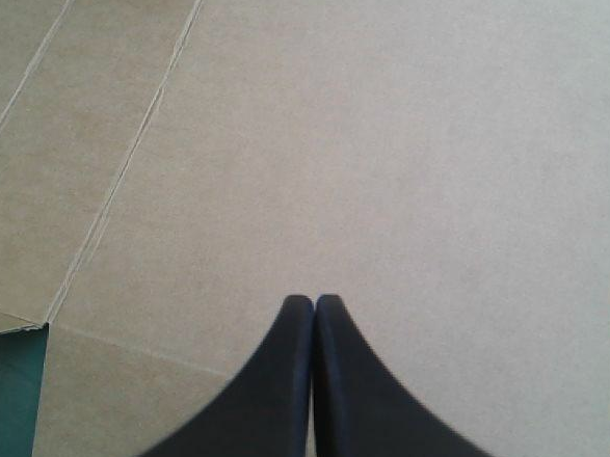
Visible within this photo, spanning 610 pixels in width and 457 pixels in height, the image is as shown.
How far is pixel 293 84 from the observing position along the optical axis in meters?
0.315

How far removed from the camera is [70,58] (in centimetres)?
33.8

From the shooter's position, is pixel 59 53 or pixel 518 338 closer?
pixel 518 338

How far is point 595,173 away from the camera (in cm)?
27.7

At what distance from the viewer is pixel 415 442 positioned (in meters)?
0.067

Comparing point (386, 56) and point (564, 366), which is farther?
point (386, 56)

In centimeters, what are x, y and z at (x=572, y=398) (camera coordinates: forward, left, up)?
(24.2, -12.2, -7.7)

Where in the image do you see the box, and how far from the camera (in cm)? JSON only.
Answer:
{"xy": [370, 127], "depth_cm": 30.0}

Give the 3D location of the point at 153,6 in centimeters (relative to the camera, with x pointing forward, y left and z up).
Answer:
(34.8, 10.4, 15.3)

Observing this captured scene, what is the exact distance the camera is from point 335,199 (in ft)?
0.940

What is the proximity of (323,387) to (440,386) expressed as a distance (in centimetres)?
17.8

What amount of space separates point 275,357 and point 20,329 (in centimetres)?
22.2

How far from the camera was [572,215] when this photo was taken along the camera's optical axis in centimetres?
27.1

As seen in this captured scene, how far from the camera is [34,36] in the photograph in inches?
13.66

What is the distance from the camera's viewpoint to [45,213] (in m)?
0.300

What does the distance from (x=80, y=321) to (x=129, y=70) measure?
0.162 meters

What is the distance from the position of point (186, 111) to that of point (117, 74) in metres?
0.057
